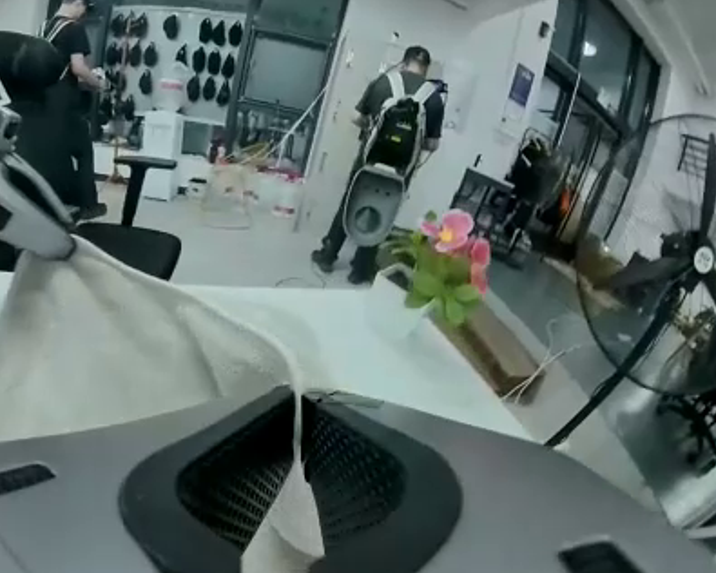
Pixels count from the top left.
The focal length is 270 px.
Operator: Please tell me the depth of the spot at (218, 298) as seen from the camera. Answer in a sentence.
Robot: From the viewpoint of this photo, the spot at (218, 298) is 278 mm away.
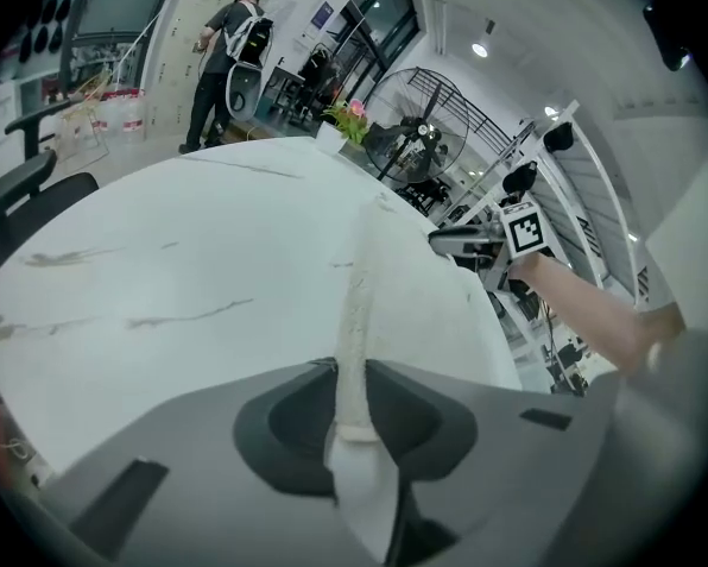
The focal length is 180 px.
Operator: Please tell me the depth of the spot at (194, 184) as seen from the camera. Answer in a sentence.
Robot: From the viewpoint of this photo, the spot at (194, 184) is 125 mm away.
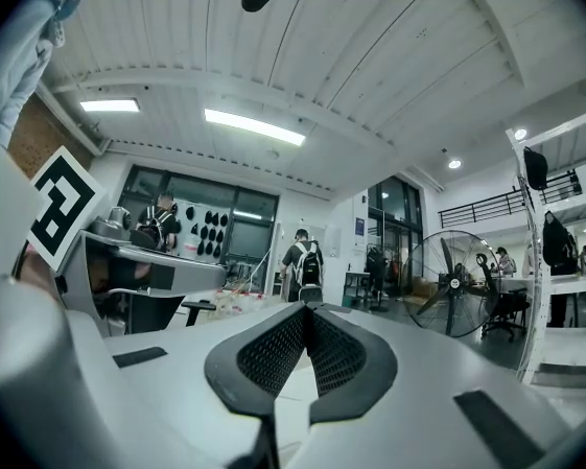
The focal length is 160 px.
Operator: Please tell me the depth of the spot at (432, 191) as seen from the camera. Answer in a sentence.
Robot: From the viewpoint of this photo, the spot at (432, 191) is 5372 mm away.
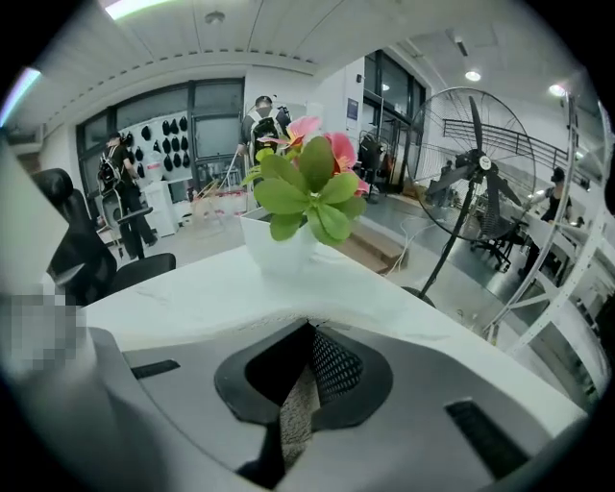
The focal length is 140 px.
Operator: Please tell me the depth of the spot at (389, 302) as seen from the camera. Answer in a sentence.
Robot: From the viewpoint of this photo, the spot at (389, 302) is 138 mm away.
